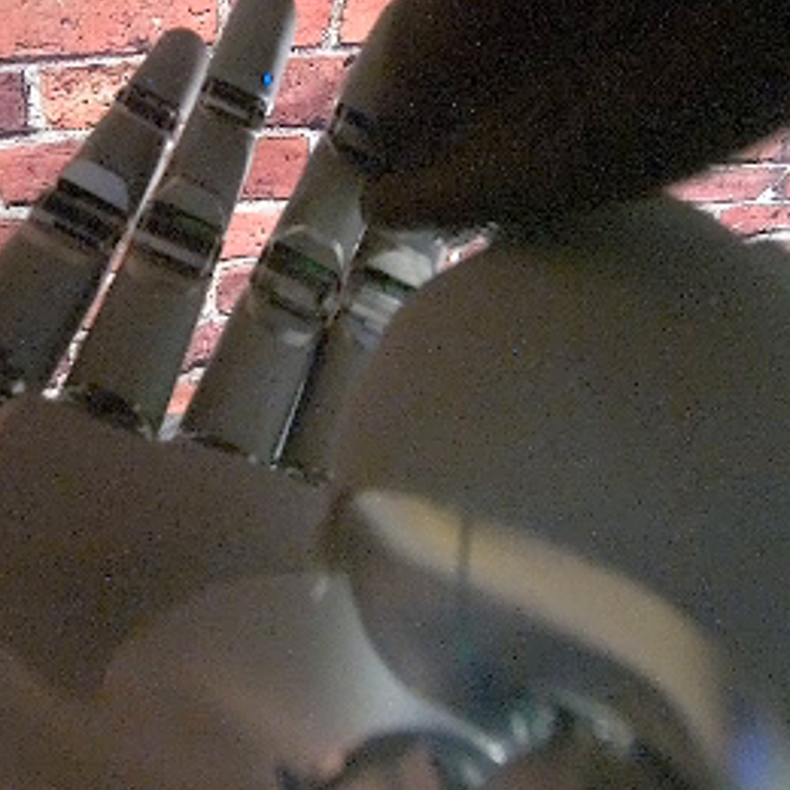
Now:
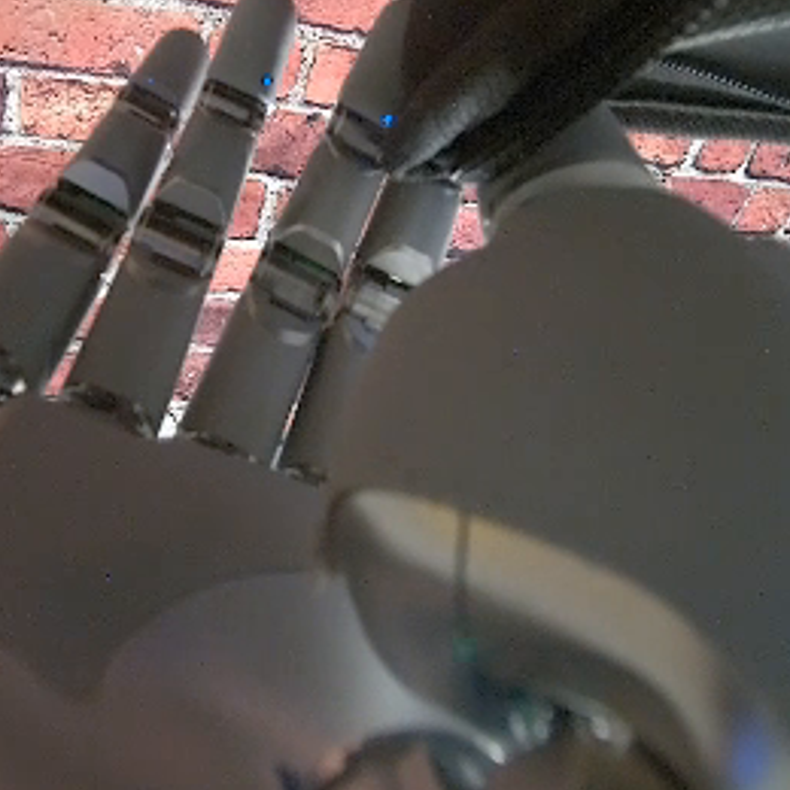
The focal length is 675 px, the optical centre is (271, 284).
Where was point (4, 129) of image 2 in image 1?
[31, 127]
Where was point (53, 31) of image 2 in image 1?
[64, 18]
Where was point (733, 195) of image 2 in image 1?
out of view
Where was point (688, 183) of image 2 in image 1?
hidden
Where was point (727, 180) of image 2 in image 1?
out of view
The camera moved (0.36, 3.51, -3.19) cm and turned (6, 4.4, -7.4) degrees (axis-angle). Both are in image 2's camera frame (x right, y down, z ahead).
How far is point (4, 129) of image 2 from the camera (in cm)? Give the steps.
Same point in image 1: (31, 127)
Lens distortion: small, but non-square pixels can throw off triangulation
Estimated depth ≈ 56.8 cm
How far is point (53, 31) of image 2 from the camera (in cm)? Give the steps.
Same point in image 1: (64, 18)
Lens distortion: small, but non-square pixels can throw off triangulation
Estimated depth ≈ 52.4 cm
